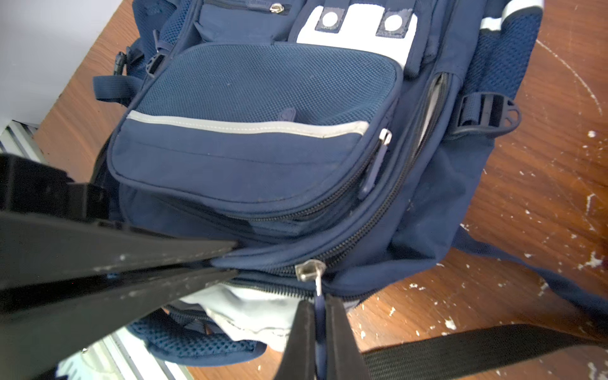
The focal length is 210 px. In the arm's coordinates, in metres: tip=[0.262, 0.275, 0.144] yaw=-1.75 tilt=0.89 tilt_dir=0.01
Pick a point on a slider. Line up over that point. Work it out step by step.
Slider: pixel (309, 269)
Where the gripper would land: (306, 309)
Error right in the image ≈ 0.000 m
Error up in the image ≈ 0.016 m
Image right, in the arm's axes = (cos(yaw), sin(yaw)) = (cos(-1.75), sin(-1.75)) = (-0.178, -0.984)
Image up, in the arm's axes = (-sin(yaw), cos(yaw)) = (0.984, -0.178)
Move = error right * image right + error up * image up = 0.000 * (-0.178, -0.984) + 0.016 * (0.984, -0.178) = (0.016, -0.003) m
New position = tip + move = (0.262, 0.275) + (0.016, -0.003) = (0.278, 0.272) m
Length of the move = sqrt(0.016^2 + (-0.003)^2) = 0.016 m
Lined up before the move (within 0.02 m)? 0.016 < 0.02, so yes
